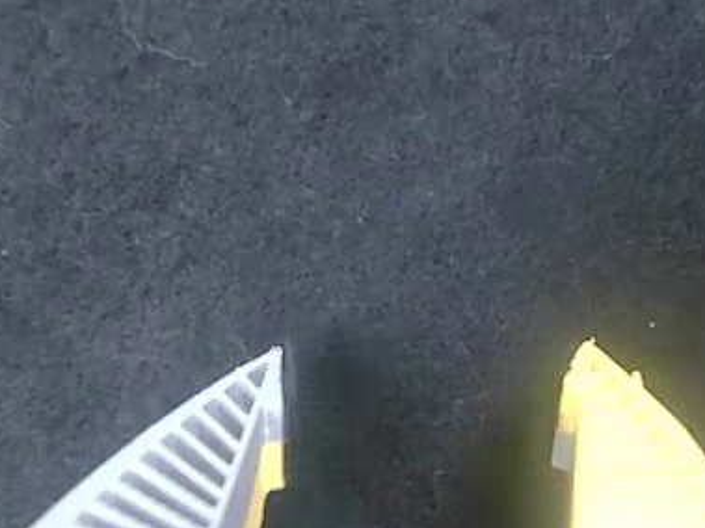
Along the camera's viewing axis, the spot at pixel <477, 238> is 0.145 m out.
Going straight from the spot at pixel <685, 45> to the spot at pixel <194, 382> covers 0.103 m.
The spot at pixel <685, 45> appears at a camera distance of 0.147 m.
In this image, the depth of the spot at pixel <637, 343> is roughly 0.150 m.
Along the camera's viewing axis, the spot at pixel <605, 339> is 0.149 m out.
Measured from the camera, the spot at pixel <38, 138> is 0.134 m away.
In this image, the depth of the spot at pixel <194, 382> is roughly 0.140 m.
